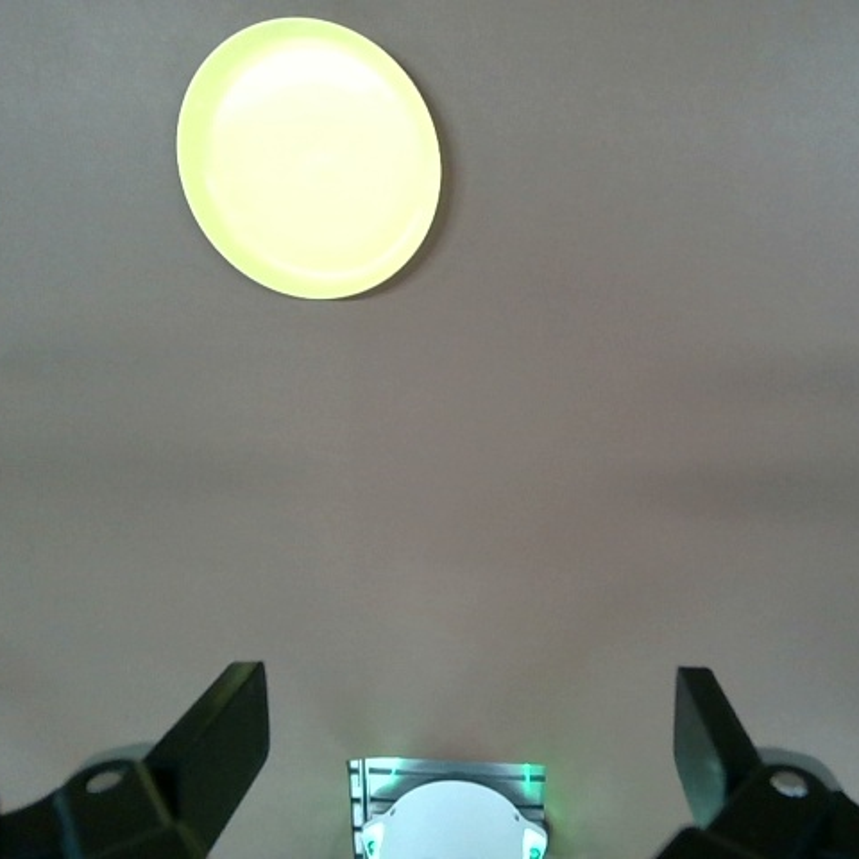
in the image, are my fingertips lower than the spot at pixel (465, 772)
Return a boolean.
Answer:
False
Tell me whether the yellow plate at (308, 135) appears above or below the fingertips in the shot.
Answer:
Above
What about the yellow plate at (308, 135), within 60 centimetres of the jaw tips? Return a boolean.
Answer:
True
